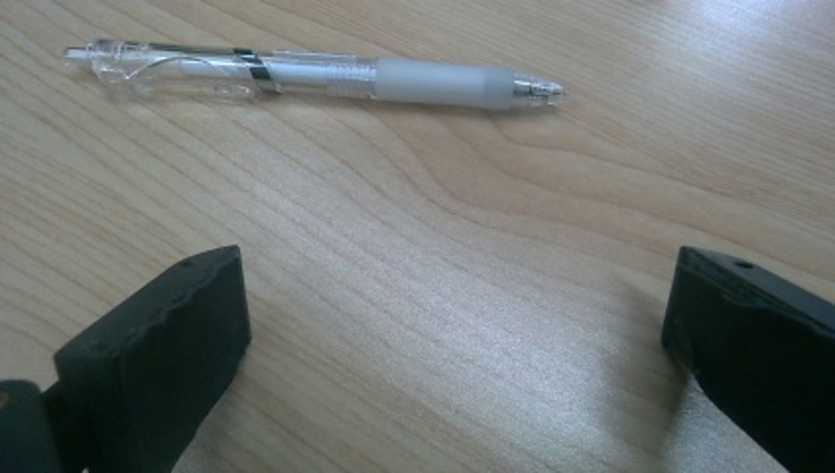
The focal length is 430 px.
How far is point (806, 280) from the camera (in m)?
0.107
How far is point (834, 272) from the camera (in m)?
0.108
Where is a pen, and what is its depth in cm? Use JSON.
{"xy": [152, 69], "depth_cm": 12.6}
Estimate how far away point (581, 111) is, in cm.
12.7
